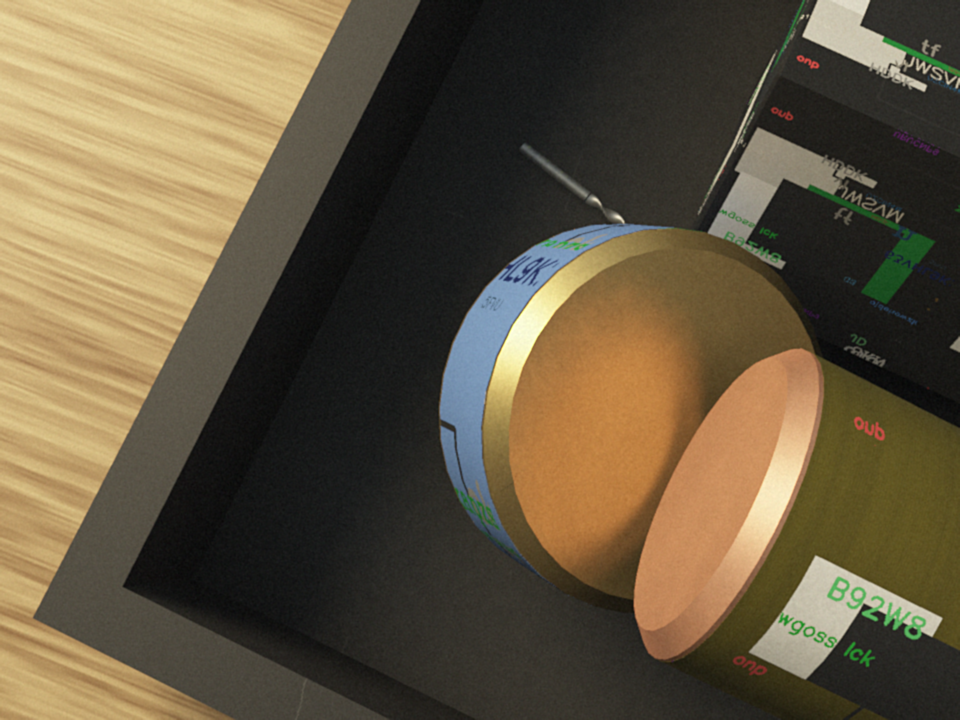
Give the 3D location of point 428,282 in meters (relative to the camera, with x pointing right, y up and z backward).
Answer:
(-0.014, 0.021, -0.374)

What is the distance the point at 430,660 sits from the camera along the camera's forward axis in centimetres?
36.0

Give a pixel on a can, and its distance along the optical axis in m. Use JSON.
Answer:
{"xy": [600, 390], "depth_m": 0.293}

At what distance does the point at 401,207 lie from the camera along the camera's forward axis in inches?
14.82

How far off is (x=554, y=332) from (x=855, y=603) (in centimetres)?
8.3

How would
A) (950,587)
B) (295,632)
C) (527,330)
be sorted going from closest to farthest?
(950,587) < (527,330) < (295,632)

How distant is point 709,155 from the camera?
37.8cm

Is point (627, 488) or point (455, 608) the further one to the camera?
point (455, 608)

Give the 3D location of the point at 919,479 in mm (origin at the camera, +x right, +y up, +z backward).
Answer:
(77, -21, -245)

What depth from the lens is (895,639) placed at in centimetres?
24.1

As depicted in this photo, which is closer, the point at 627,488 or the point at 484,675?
the point at 627,488

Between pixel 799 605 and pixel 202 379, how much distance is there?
0.134 metres

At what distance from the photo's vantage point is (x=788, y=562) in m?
0.238

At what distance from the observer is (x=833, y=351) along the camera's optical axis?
1.216 ft

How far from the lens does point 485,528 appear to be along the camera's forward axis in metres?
0.311

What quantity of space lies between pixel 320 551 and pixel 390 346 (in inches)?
2.24

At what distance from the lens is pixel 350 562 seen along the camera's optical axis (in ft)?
1.193

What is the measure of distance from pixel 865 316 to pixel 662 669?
105 millimetres
